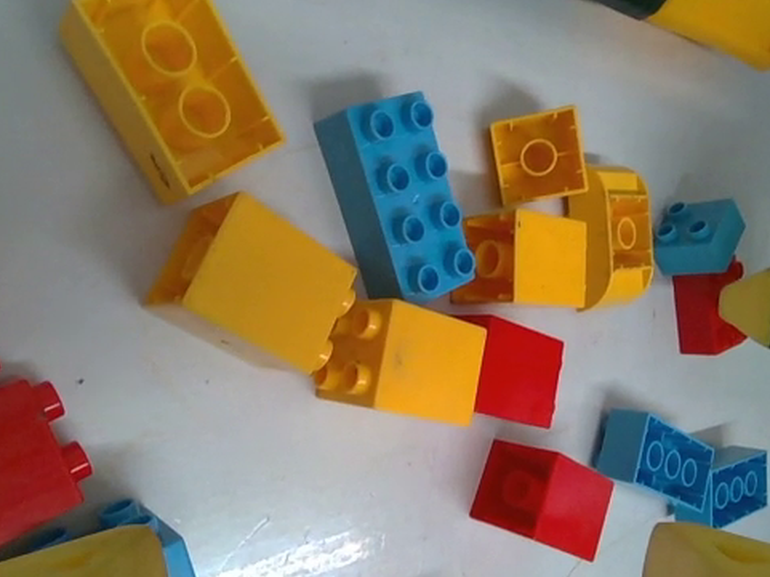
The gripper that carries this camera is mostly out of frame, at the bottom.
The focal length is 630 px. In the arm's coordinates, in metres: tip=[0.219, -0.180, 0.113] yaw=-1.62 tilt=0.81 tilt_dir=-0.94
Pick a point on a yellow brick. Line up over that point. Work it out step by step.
Yellow brick: at (148, 42)
Spot straight below the gripper: (174, 461)
Gap right in the image ~ -0.013 m
Gap up in the image ~ 0.103 m
Image right, in the arm's axes = (cos(yaw), sin(yaw)) = (cos(-1.62), sin(-1.62)) = (-0.049, -0.999)
Image up, in the arm's axes = (-sin(yaw), cos(yaw)) = (0.999, -0.049)
Move = gap right * image right + gap up * image up = -0.013 * (-0.049, -0.999) + 0.103 * (0.999, -0.049) = (0.104, 0.008) m
Goal = tip + move = (0.219, -0.180) + (0.104, 0.008) = (0.323, -0.172) m
Distance to move = sqrt(0.104**2 + 0.008**2) = 0.104 m
Lined up already (within 0.02 m)? 0.104 >= 0.02, so no
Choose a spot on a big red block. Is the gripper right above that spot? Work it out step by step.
Big red block: at (537, 492)
Spot straight below the gripper: (174, 461)
Gap right in the image ~ 0.118 m
Gap up in the image ~ -0.023 m
Image right, in the arm's axes = (cos(yaw), sin(yaw)) = (cos(-1.62), sin(-1.62)) = (-0.049, -0.999)
Image up, in the arm's axes = (-sin(yaw), cos(yaw)) = (0.999, -0.049)
Move = gap right * image right + gap up * image up = 0.118 * (-0.049, -0.999) + (-0.023) * (0.999, -0.049) = (-0.029, -0.117) m
Goal = tip + move = (0.219, -0.180) + (-0.029, -0.117) = (0.190, -0.297) m
Distance to move = sqrt((-0.029)**2 + (-0.117)**2) = 0.121 m
Lined up (within 0.02 m)? 0.121 >= 0.02, so no
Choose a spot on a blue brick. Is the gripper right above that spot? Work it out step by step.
Blue brick: at (386, 164)
Spot straight below the gripper: (174, 461)
Gap right in the image ~ 0.056 m
Gap up in the image ~ 0.085 m
Image right, in the arm's axes = (cos(yaw), sin(yaw)) = (cos(-1.62), sin(-1.62)) = (-0.049, -0.999)
Image up, in the arm's axes = (-sin(yaw), cos(yaw)) = (0.999, -0.049)
Move = gap right * image right + gap up * image up = 0.056 * (-0.049, -0.999) + 0.085 * (0.999, -0.049) = (0.082, -0.060) m
Goal = tip + move = (0.219, -0.180) + (0.082, -0.060) = (0.301, -0.240) m
Distance to move = sqrt(0.082**2 + (-0.060)**2) = 0.102 m
Lined up (within 0.02 m)? 0.102 >= 0.02, so no
